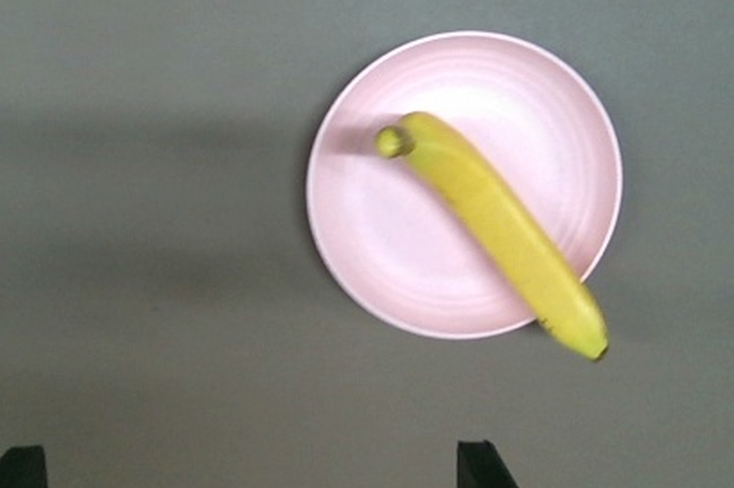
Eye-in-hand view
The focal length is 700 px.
Wrist image vertical direction from the tool axis for the long curved yellow banana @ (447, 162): Up.
forward gap from the fingertips along the gripper's axis to the plate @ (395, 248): 30 centimetres.
the plate left-right relation to gripper: Right.
the long curved yellow banana side relative to gripper (left/right): Right.
the long curved yellow banana offset from the jaw tips along pointing direction: 26 centimetres.
